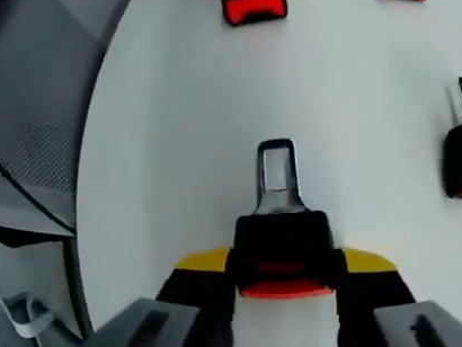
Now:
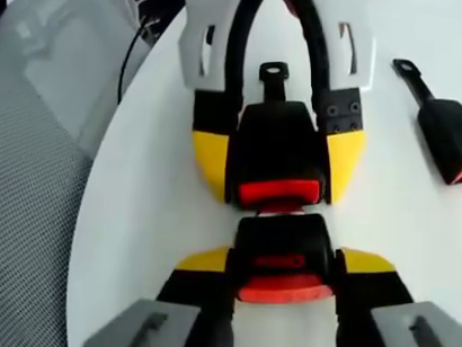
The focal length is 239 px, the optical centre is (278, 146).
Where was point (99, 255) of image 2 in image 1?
[125, 67]
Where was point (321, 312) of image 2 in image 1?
[279, 59]
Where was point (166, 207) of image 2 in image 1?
[177, 23]
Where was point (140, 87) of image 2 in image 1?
out of view
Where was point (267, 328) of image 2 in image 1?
[239, 72]
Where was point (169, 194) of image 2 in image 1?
[180, 16]
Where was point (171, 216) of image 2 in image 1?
[181, 26]
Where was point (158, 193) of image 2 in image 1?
[172, 18]
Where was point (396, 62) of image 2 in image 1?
out of view
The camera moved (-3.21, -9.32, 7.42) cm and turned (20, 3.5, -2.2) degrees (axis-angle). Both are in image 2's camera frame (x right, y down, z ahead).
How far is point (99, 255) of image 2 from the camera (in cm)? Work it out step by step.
In image 1: (125, 67)
Lens distortion: too large to triangulate
Estimated depth ≈ 12.1 cm
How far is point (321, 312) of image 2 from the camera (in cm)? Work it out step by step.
In image 1: (279, 59)
Lens distortion: too large to triangulate
Estimated depth ≈ 10.4 cm
